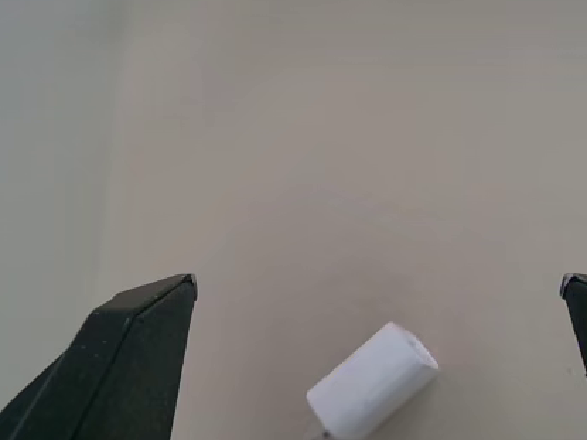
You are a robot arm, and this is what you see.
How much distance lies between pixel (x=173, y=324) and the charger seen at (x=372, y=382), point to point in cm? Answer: distance from pixel (x=173, y=324) to the charger seen at (x=372, y=382) is roughly 7.8 centimeters
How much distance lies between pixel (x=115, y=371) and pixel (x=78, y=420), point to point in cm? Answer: distance from pixel (x=115, y=371) to pixel (x=78, y=420) is roughly 0.8 centimeters
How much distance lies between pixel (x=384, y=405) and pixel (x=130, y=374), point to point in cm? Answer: distance from pixel (x=384, y=405) to pixel (x=130, y=374) is roughly 9.8 centimeters
